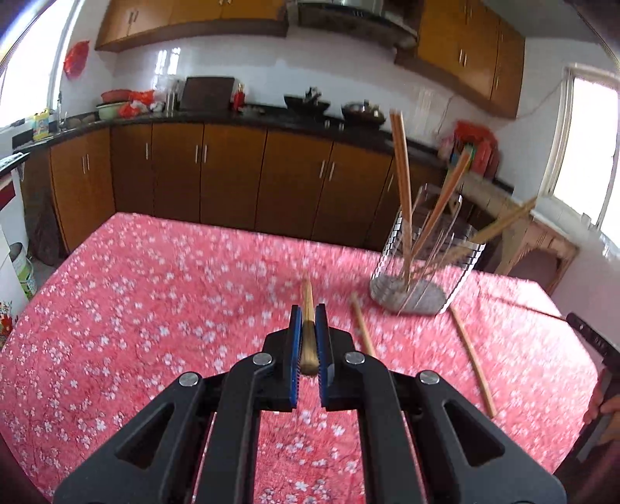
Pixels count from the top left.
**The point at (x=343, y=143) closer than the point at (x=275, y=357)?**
no

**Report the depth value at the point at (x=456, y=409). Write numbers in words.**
two inches

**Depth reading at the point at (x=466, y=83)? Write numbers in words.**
forty-four inches

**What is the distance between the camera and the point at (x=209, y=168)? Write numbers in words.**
fifty inches

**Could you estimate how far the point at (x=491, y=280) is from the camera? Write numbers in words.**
eighteen inches

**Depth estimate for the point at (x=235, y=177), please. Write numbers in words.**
fifty-two inches

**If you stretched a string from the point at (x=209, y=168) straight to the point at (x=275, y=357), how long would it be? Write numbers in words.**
fifty-six inches

